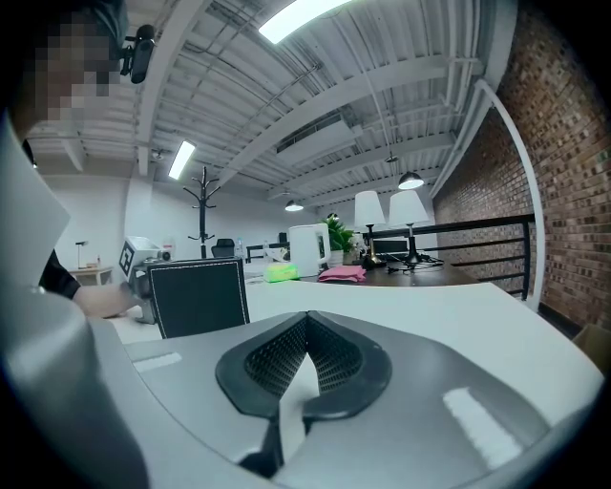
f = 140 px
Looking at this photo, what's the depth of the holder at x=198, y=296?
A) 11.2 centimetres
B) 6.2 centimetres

A)

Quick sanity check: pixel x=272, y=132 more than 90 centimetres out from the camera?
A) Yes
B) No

A)

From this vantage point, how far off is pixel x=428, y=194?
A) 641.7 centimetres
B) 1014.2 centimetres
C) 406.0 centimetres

C)

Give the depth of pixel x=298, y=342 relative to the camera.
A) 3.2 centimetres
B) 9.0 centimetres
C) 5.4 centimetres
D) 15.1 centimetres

B)

